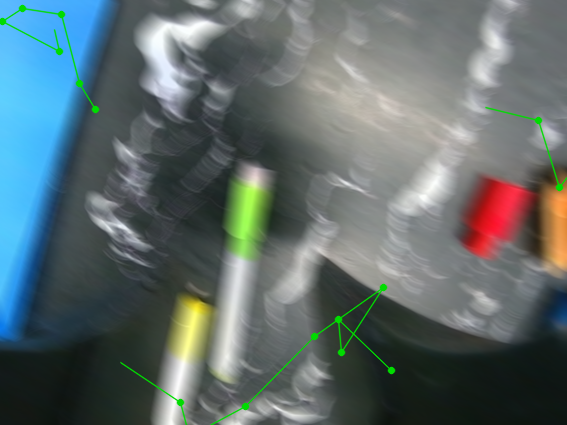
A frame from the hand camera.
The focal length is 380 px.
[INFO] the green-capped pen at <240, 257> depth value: 18 cm.
